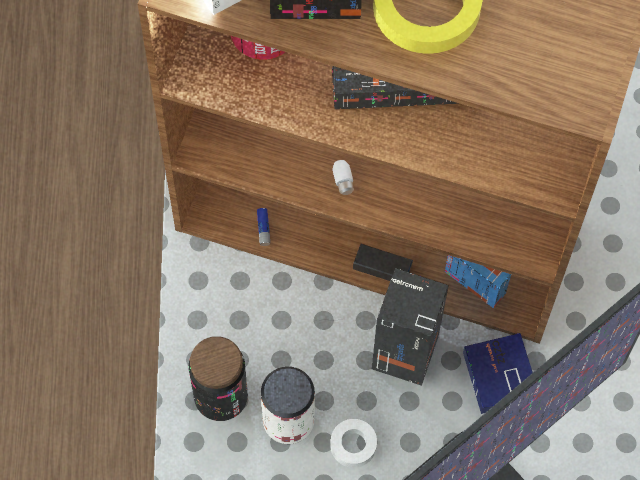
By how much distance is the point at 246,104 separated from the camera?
207.4 cm

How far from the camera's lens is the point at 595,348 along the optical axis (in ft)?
6.524

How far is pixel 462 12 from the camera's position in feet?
6.131

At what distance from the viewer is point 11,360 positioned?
3.375 meters

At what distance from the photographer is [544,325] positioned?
2.332 meters

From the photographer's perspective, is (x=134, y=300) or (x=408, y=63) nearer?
(x=408, y=63)

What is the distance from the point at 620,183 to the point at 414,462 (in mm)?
485

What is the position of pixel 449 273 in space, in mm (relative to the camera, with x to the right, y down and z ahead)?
(171, 44, 2415)

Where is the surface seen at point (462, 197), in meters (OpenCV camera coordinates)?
(0.175, -0.052, 2.248)

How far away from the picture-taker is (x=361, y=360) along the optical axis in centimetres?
238.4

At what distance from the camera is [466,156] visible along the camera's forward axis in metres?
2.051

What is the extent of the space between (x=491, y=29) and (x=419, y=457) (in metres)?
0.667

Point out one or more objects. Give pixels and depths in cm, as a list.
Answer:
- can (288,405): 223.2 cm
- box (479,279): 235.8 cm

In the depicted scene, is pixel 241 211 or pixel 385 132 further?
pixel 241 211

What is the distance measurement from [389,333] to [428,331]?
59 millimetres

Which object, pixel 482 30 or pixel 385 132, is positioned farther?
pixel 385 132

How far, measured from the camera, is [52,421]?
3330 mm

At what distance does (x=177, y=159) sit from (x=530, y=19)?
21.89 inches
